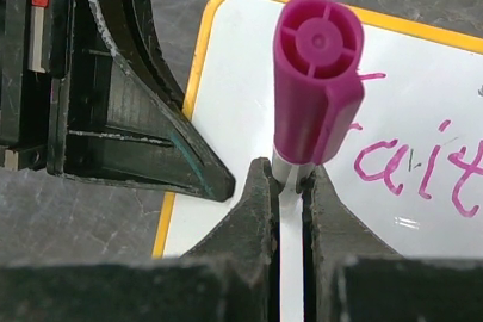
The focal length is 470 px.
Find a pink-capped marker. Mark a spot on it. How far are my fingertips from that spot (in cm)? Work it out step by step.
Where the fingertips would meet: pixel (292, 175), depth ≈ 14.9 cm
Pink-capped marker: pixel (314, 81), depth ≈ 6.5 cm
Forward = object depth − fingertip depth = 6.5 − 14.9 = -8.4 cm
Right of the fingertips ≈ 0.4 cm
Down from the fingertips ≈ -2.3 cm
Distance = √(forward² + right² + down²) = √((-8.4)² + 0.4² + (-2.3)²) = 8.7 cm
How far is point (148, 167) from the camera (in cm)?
22.9
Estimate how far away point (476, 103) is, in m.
0.184
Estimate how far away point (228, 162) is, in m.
0.226
